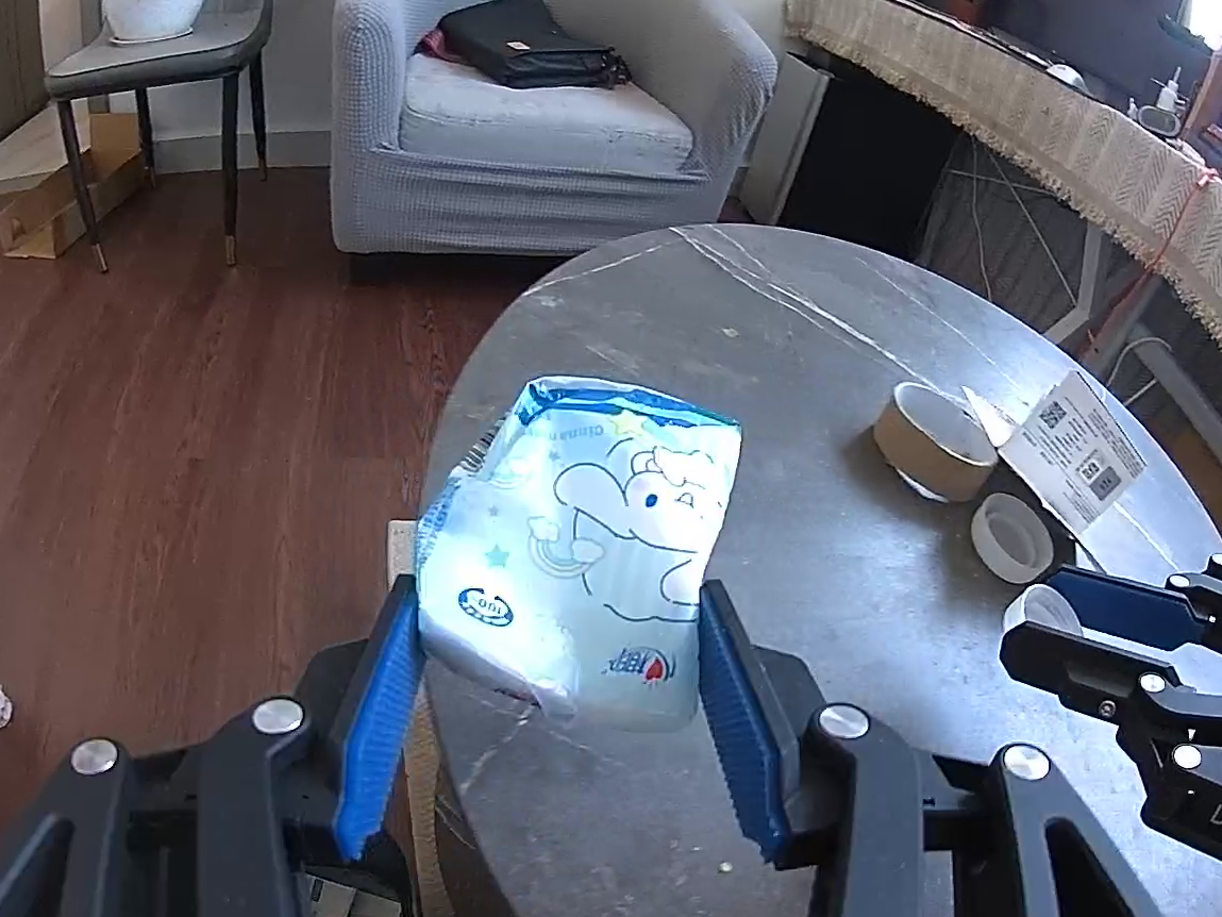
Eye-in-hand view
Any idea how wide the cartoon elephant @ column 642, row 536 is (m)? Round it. 0.03m
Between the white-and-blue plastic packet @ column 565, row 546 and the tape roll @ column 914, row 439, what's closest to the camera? The white-and-blue plastic packet
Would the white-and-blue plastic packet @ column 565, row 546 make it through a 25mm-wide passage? No
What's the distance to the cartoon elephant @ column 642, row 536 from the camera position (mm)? 126mm
